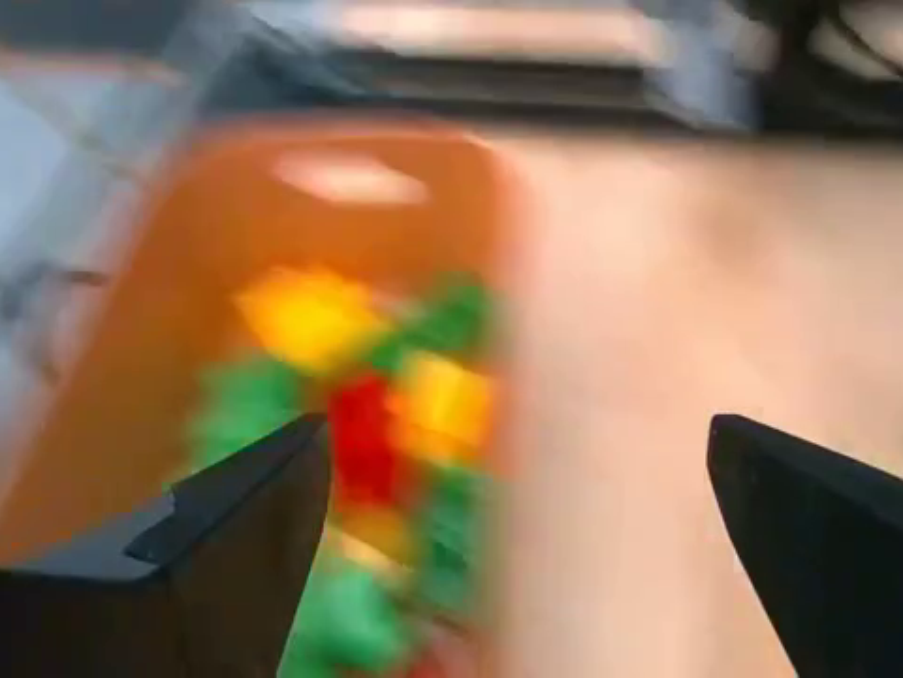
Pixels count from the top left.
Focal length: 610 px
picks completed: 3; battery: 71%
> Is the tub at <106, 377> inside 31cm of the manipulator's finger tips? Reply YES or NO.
YES.
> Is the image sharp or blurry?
Blurry, with motion blur
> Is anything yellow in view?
Yes, there are yellow items in view.
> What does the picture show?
A blurred view past two black gripper fingers shows an orange container holding green, yellow and red items on a pale tan surface.
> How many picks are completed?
3 picks are completed.
